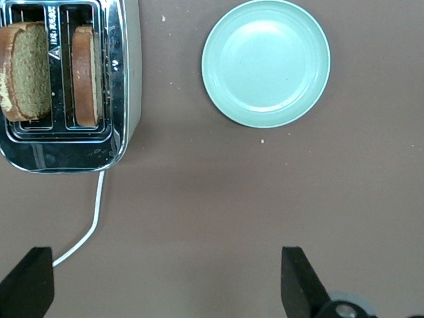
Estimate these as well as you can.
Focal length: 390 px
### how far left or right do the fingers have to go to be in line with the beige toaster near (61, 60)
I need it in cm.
13.5 centimetres to the left

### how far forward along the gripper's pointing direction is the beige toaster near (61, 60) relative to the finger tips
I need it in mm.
about 269 millimetres

